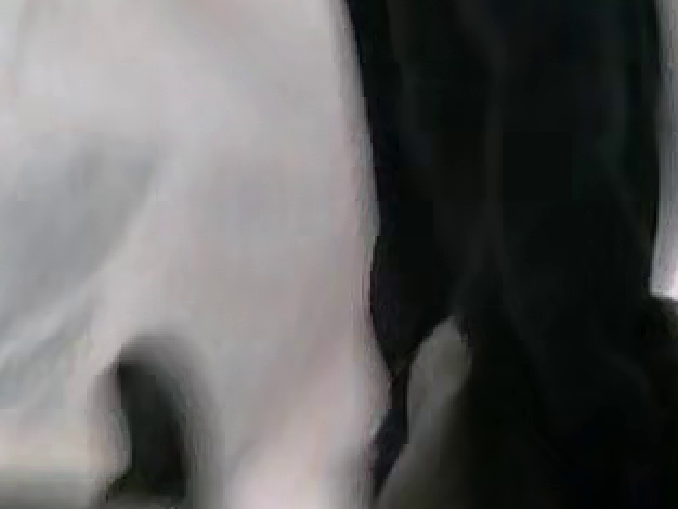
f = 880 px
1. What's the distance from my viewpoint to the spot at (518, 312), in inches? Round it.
Its depth is about 3 inches.
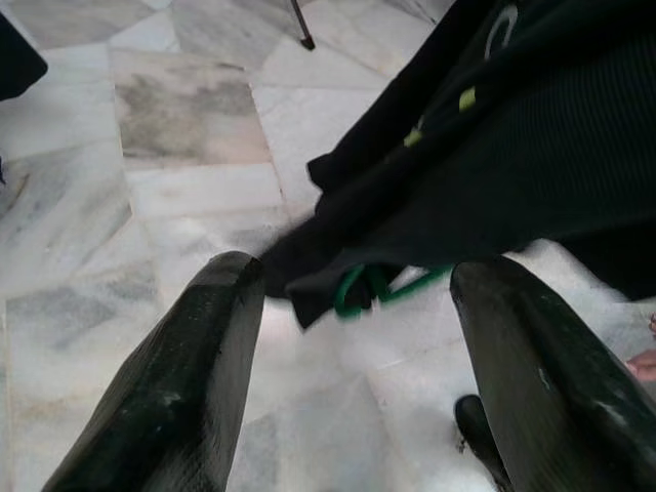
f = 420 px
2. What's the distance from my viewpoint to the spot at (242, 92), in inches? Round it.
Its depth is about 38 inches.
